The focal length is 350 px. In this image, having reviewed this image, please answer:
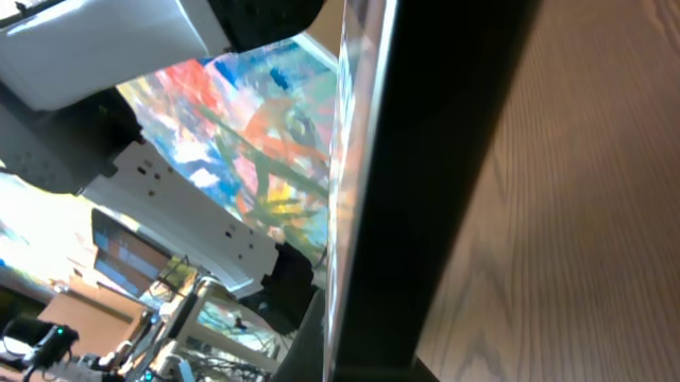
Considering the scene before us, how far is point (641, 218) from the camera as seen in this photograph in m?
0.263

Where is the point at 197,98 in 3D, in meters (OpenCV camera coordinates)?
(-0.422, -0.276, 1.038)

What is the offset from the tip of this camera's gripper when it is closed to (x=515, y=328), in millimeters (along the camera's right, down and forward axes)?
(154, 85, 200)

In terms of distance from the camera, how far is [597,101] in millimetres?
361

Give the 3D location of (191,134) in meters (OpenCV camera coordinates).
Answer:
(-0.494, -0.188, 1.171)

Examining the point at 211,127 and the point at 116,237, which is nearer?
the point at 211,127

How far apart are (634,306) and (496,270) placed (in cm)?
11.8

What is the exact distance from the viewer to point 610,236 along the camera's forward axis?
274mm

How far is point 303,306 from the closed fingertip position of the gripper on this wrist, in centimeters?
32.8

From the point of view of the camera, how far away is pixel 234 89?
3.196ft

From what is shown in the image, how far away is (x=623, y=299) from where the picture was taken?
24.3 cm

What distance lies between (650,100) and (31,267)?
4.759m

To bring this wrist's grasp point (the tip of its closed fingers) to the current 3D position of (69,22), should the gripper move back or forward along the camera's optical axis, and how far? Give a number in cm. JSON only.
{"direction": "forward", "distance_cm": 10.4}

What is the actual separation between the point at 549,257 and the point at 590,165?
100 mm

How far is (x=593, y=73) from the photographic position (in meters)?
0.387

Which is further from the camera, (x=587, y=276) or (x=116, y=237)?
(x=116, y=237)

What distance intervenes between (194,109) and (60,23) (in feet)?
3.076

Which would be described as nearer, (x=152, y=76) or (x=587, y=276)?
(x=587, y=276)

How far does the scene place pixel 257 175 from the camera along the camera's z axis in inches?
48.73

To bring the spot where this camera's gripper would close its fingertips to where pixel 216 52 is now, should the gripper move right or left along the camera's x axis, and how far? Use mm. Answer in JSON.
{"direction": "left", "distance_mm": 68}

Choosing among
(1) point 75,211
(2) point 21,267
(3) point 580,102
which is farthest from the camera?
(2) point 21,267

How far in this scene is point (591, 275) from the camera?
0.269 m

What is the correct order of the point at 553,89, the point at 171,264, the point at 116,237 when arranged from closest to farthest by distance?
the point at 553,89
the point at 116,237
the point at 171,264

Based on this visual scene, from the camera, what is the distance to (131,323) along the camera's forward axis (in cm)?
344.1

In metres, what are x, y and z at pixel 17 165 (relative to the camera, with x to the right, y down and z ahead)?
(-0.241, -0.018, 0.257)

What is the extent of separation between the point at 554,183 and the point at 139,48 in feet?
1.233

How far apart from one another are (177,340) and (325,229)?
733 mm
